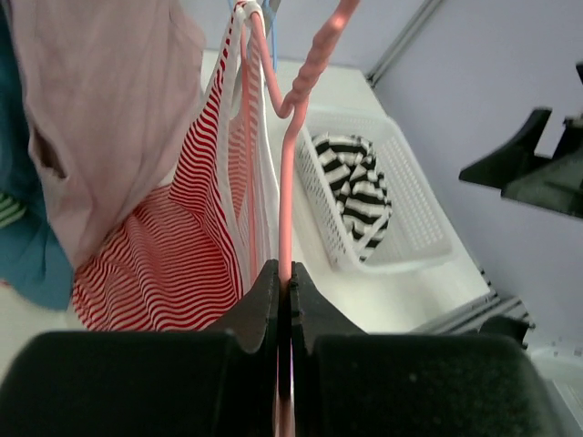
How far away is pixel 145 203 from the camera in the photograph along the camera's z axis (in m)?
0.523

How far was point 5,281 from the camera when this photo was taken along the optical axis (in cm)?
41.2

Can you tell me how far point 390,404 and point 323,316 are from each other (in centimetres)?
5.7

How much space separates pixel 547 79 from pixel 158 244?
2.712ft

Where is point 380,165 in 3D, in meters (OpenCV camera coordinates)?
(0.197, -0.128, 0.802)

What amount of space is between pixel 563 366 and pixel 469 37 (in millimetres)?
739

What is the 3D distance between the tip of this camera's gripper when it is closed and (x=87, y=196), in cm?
35.2

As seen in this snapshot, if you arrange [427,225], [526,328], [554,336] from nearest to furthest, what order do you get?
[526,328] → [427,225] → [554,336]

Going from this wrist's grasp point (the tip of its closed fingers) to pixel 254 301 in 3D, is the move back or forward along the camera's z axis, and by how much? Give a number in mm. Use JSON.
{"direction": "back", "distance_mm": 53}

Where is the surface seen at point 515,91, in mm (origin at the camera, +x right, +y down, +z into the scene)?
(498, -292, 787)

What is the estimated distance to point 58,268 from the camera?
1.389 ft

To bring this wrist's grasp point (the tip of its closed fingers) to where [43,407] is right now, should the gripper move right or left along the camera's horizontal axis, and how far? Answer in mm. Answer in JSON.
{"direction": "left", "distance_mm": 19}

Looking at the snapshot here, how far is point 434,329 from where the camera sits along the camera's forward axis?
0.689 meters

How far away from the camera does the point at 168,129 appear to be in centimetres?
53.5

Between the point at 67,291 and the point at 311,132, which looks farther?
the point at 311,132

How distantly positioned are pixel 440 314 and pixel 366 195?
0.978 feet

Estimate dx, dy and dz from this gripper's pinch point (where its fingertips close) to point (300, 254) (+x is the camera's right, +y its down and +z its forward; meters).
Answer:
(0.015, 0.038, 0.481)

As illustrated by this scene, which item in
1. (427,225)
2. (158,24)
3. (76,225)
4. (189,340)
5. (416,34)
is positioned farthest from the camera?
(416,34)

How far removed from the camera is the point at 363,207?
2.121ft

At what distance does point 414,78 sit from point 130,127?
81.6cm

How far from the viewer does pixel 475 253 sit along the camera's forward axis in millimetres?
922

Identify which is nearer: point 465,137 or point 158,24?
point 158,24

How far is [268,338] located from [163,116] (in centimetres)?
51.9

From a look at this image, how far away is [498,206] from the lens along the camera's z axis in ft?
2.803

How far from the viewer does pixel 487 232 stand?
88.7 centimetres

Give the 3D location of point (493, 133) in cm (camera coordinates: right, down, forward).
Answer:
(47.7, -21.1, 83.8)

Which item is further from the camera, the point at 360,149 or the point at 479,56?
the point at 479,56
